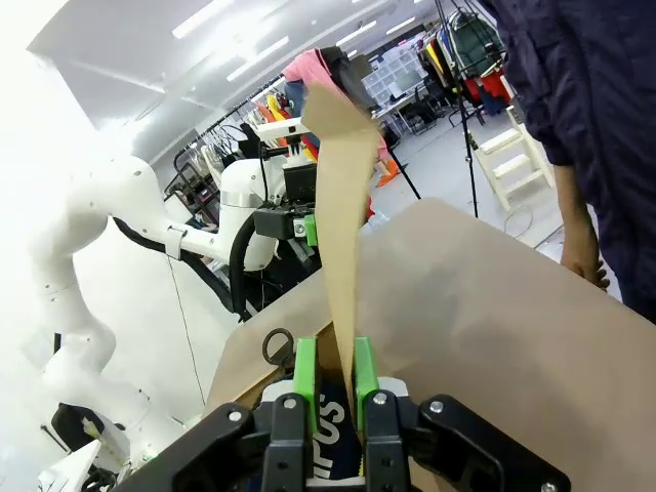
Operator: Depth-wise, the spot at (456, 352) or the spot at (407, 407): which comes first?
Options: the spot at (407, 407) | the spot at (456, 352)
Robot: the spot at (407, 407)
Operator: Given the spot at (191, 342) and the spot at (486, 371), return the one closer to the camera.
Options: the spot at (486, 371) | the spot at (191, 342)
Robot: the spot at (486, 371)
Operator: Need depth of the spot at (360, 308) from the camera.
Options: 38 centimetres | 60 centimetres | 24 centimetres | 96 centimetres
Robot: 60 centimetres
Operator: What's the distance to the spot at (504, 350) from the camera position?
Options: 16 centimetres | 33 centimetres | 8 centimetres
Robot: 33 centimetres
